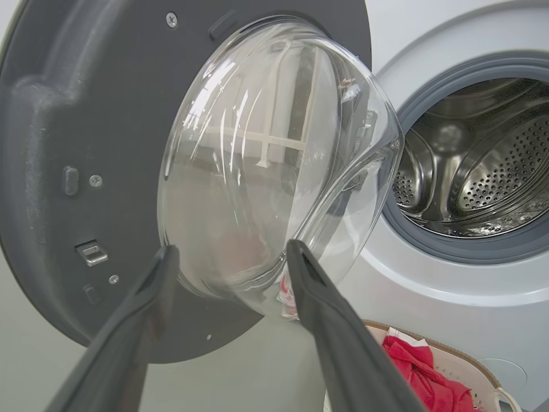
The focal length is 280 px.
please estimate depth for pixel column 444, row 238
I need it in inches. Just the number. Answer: 20.4
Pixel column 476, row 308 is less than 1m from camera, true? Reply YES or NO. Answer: YES
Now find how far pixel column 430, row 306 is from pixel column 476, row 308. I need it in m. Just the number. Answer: 0.067
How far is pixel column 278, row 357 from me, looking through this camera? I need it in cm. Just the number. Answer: 59.9
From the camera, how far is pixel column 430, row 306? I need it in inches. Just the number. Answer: 21.3
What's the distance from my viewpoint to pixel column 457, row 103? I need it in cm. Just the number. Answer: 65.2
